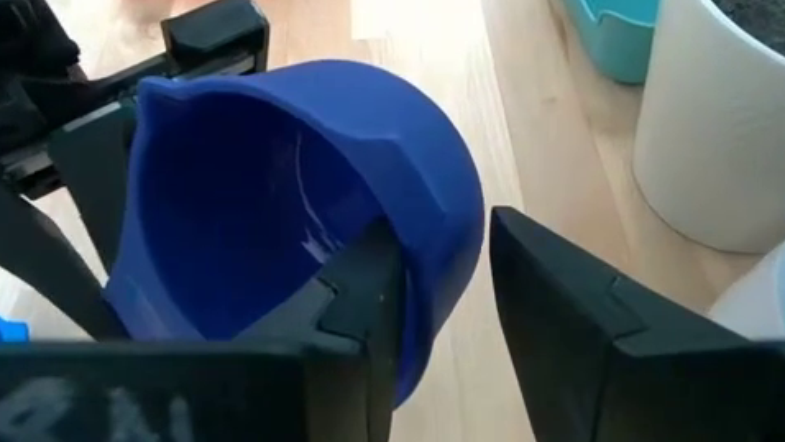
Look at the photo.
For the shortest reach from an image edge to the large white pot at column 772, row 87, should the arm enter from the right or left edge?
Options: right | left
right
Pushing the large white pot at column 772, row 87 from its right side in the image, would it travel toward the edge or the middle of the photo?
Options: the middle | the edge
the middle
